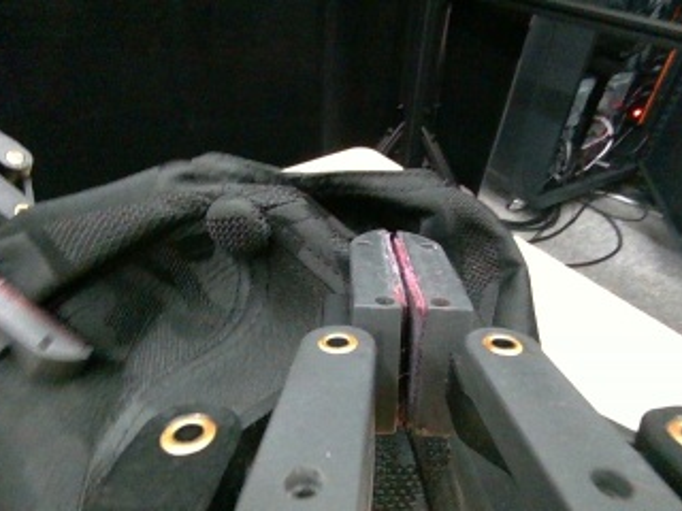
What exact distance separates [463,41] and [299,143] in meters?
0.634

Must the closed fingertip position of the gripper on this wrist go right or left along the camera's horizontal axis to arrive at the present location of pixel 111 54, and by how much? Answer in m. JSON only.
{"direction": "left", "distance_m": 0.392}

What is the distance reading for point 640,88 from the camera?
1.735 metres

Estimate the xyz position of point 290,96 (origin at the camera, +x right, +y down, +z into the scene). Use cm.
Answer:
(-11.1, -35.6, 103.0)

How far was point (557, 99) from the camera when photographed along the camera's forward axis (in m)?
1.415

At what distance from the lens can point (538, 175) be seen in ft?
5.151

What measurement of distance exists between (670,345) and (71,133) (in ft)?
2.940

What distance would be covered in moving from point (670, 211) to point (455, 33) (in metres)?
1.014

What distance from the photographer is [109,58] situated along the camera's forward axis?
77.0 cm

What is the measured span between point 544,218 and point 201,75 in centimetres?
132.2

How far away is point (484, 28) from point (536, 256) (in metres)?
1.077

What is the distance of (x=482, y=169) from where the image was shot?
1.562 metres

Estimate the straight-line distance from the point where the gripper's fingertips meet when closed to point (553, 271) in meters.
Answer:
0.400

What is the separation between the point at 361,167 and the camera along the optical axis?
62.0 centimetres

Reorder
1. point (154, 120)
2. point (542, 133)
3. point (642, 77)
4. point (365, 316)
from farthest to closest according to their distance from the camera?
point (642, 77) > point (542, 133) > point (154, 120) > point (365, 316)

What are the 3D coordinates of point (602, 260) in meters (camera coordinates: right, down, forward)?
(0.892, 0.018, 1.545)

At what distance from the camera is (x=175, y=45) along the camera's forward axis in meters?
0.827

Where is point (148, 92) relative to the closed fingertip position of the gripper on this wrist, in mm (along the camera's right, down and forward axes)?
(-362, -302, 731)

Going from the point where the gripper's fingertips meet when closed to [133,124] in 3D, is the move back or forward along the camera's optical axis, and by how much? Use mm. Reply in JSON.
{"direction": "forward", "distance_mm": 744}

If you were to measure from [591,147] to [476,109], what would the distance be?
59.9cm

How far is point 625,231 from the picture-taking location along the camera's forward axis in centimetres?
168.2

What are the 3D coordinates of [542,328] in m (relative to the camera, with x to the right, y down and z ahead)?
(0.175, 0.064, 0.395)

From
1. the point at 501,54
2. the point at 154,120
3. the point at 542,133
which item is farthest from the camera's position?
the point at 542,133

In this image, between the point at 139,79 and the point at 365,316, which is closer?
the point at 365,316

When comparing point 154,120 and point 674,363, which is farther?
point 154,120

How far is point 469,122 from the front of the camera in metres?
1.481
